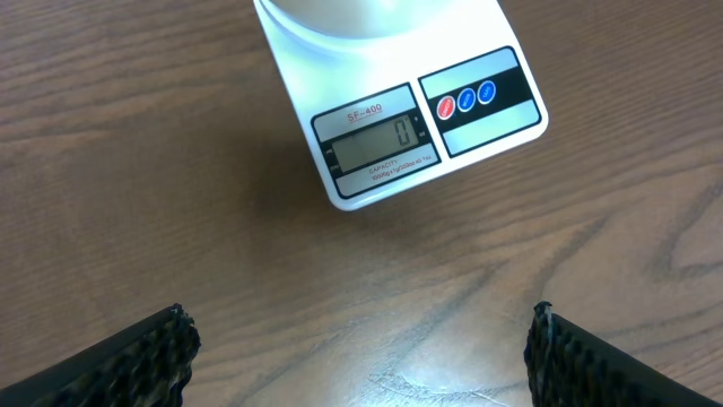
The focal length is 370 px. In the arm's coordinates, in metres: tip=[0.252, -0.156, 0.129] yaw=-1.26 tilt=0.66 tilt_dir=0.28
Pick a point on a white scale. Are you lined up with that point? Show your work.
White scale: at (418, 101)
Spot straight below the gripper: (356, 303)
Gap right in the picture ≈ 0.037 m
Gap up in the picture ≈ 0.126 m
Picture right, in the arm's axes = (cos(yaw), sin(yaw)) = (cos(-1.26), sin(-1.26)) = (0.306, -0.952)
Picture up, in the arm's axes = (-sin(yaw), cos(yaw)) = (0.952, 0.306)
Move = gap right × picture right + gap up × picture up = 0.037 × (0.306, -0.952) + 0.126 × (0.952, 0.306) = (0.131, 0.003) m
New position = tip + move = (0.252, -0.156) + (0.131, 0.003) = (0.383, -0.153) m
Distance to move = √(0.131² + 0.003²) = 0.131 m
Lined up (within 0.02 m)? 0.131 ≥ 0.02, so no
